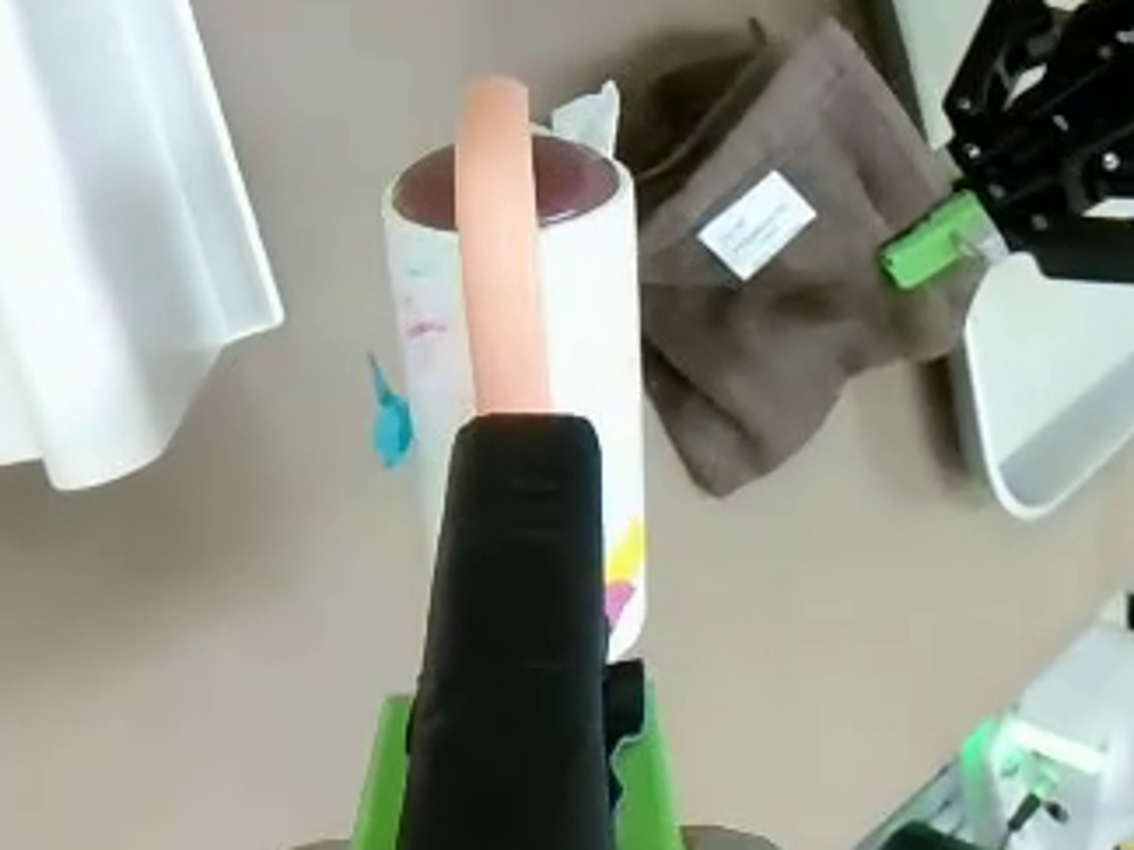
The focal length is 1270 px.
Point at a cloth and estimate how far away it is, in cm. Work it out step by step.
Location: (750, 358)
Edge pixels: (717, 44), (836, 400)
Apparent span = sqrt((836 - 717)^2 + (400 - 44)^2) = 375 px
Physical span ≈ 14.0 cm
Distance from the camera = focal length * physical span / apparent span = 1270 * 14.0 / 375 = 47.4 cm
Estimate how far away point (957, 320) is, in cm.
44.4
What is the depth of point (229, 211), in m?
0.354
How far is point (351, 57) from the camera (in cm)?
38.5
